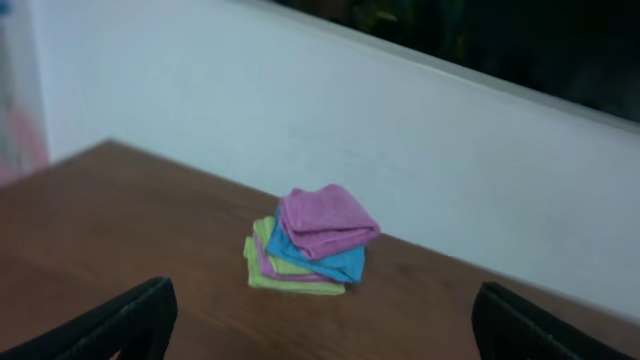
> How far is the bright blue cloth at (341,266) from me, looking through this camera? Use centimeters.
49.7 cm
> How far in front of the tool tip does the purple cloth at (314,278) sit along the gripper's pointing direction, ignoring sideways offset? Use centimeters.
32.8 cm
> Side offset from my fingertips to the purple cloth at (314,278)? Use centimeters.
1.3 cm to the left
> my fingertips and the yellow-green cloth at (285,268), less than 30 cm apart? (yes/no)
no
> How much do the fingers need to go left or right to get in line with the bright blue cloth at (341,266)? Use centimeters.
2.8 cm to the right
